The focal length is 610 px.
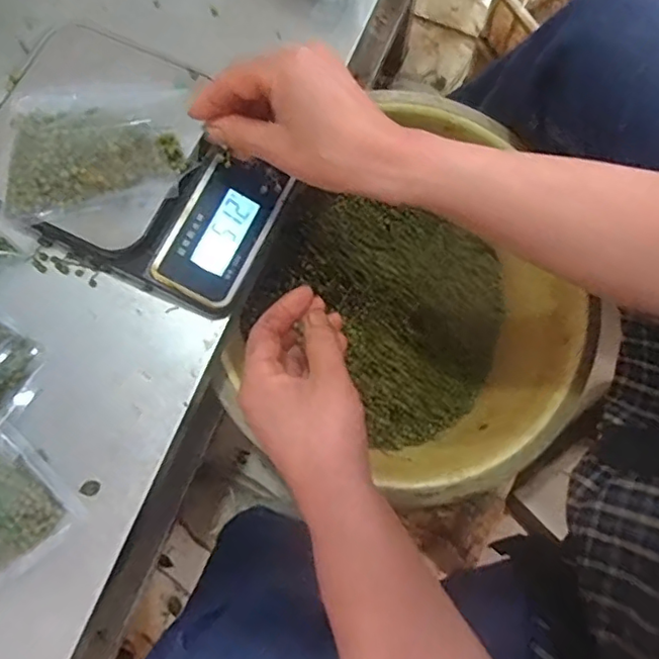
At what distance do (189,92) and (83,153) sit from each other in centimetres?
8.9

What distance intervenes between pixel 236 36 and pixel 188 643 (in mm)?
440

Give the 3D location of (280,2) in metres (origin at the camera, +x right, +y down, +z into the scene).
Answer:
(-0.042, -0.284, 0.491)

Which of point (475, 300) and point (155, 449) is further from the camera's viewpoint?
point (475, 300)

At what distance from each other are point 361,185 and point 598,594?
0.304 m

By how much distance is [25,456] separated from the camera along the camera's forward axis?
0.424 meters

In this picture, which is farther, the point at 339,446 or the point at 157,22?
the point at 157,22

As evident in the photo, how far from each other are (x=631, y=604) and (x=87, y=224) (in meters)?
0.424

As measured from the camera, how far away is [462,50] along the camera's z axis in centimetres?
98.4

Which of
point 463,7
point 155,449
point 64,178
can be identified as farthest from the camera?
point 463,7

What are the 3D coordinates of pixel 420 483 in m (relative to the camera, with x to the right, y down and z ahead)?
(0.078, 0.126, 0.537)

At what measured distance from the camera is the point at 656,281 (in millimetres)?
332

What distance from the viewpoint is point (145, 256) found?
1.366ft

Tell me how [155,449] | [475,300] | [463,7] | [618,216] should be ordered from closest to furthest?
[618,216], [155,449], [475,300], [463,7]

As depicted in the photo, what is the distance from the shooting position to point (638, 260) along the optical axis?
1.078ft

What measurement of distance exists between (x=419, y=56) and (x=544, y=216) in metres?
0.773

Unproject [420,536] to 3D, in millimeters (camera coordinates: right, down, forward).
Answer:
(98, 212, 677)

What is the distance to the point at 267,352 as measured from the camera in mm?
375

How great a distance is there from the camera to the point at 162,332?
0.445m

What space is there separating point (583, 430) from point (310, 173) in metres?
0.642

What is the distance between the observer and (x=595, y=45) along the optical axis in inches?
17.04

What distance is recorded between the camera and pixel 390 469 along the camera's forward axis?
56.0cm

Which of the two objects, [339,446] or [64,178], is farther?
[64,178]
